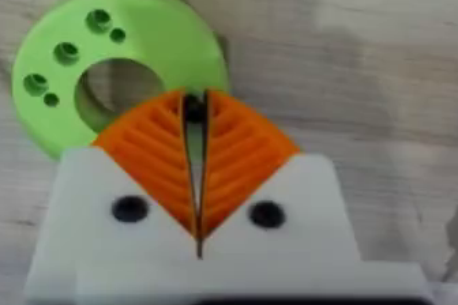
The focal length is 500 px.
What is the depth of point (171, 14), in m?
0.186
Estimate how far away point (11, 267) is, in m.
0.270
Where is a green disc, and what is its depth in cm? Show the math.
Pixel: (117, 21)
Edges: (12, 94), (203, 20)
Size in the image = √((203 - 12)² + (94 - 20)²) = 205 px
Real size ≈ 7.9 cm
Distance from the camera = focal length · real size / size in the image = 500 · 7.9 / 205 = 19.3 cm
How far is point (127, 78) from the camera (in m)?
0.212
